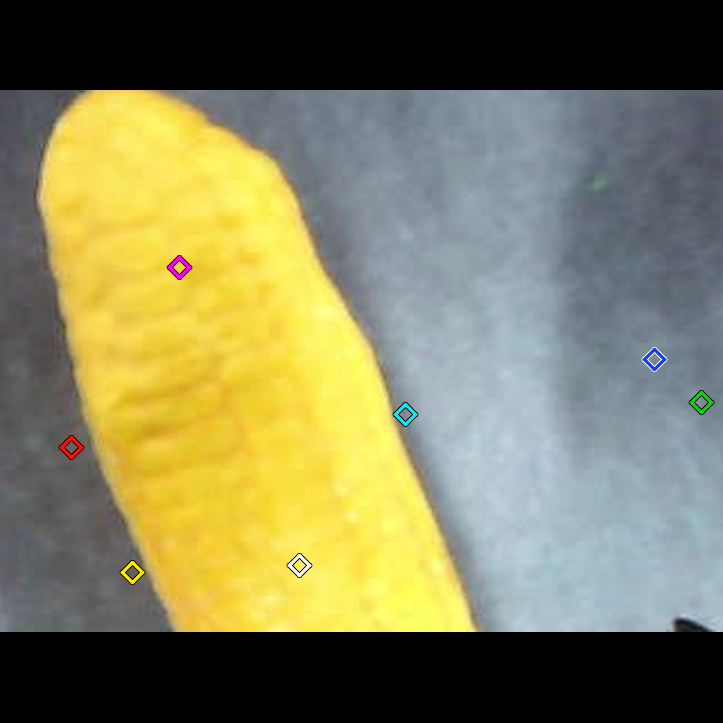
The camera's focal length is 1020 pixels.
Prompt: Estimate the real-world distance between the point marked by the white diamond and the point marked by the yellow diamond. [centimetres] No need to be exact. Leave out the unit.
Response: 4

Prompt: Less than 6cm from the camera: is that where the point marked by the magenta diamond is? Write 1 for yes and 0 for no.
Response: 0

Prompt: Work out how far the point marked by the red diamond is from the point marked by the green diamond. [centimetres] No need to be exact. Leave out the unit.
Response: 10

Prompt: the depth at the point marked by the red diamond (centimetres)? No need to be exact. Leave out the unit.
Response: 16

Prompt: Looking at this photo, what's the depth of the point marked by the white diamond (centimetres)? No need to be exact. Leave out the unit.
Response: 13

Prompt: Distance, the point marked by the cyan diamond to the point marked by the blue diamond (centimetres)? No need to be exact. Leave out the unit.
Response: 4

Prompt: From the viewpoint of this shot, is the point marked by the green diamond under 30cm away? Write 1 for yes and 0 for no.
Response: 1

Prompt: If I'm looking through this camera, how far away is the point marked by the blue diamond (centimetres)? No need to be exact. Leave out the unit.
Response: 17

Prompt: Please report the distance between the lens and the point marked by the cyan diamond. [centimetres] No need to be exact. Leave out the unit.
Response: 17

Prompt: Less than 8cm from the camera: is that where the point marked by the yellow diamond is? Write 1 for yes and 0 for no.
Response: 0

